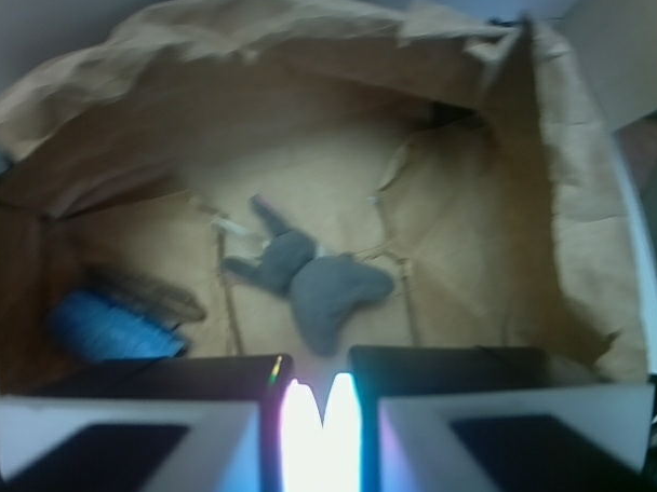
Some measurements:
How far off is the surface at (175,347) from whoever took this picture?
Approximately 19.0 centimetres.

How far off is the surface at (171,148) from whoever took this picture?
Approximately 19.3 centimetres.

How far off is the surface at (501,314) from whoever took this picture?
Approximately 20.8 centimetres.

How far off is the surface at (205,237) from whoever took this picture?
Approximately 20.6 centimetres.

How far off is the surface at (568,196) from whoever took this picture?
Approximately 10.9 centimetres.

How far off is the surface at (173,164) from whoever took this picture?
Approximately 20.3 centimetres.

